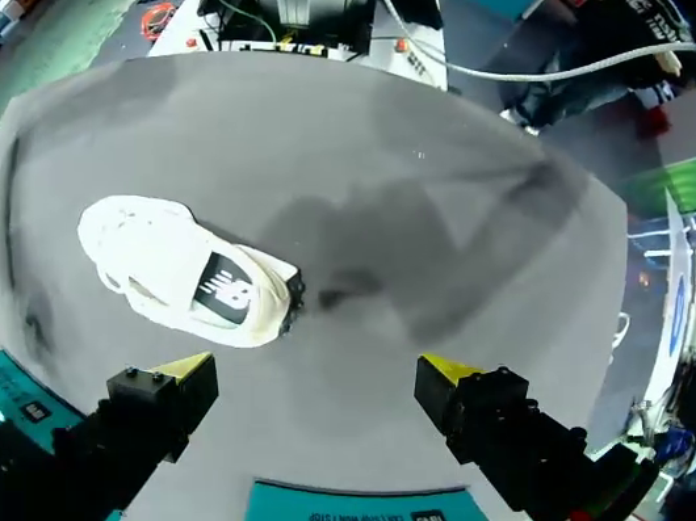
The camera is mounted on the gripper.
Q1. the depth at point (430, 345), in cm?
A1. Roughly 33.0 cm.

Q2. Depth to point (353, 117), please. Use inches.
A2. Roughly 12.5 in.

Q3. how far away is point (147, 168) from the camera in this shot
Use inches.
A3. Roughly 10.9 in.

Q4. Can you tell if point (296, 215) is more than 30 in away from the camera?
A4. No.

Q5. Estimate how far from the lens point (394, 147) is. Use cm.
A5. Roughly 32.5 cm.

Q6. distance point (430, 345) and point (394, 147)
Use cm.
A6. Roughly 25.2 cm.

